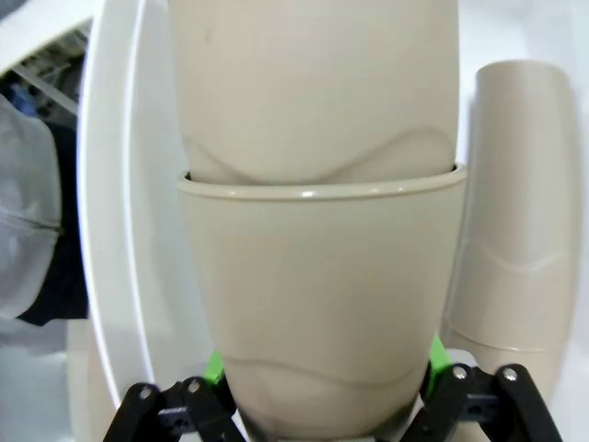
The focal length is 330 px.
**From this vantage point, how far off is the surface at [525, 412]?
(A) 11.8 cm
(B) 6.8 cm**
(B) 6.8 cm

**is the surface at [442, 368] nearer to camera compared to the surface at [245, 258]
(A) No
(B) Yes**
(A) No

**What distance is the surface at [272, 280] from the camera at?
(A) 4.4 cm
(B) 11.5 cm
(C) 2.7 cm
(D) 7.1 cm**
(D) 7.1 cm

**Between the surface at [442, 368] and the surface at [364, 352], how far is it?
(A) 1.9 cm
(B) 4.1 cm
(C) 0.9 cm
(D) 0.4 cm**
(B) 4.1 cm

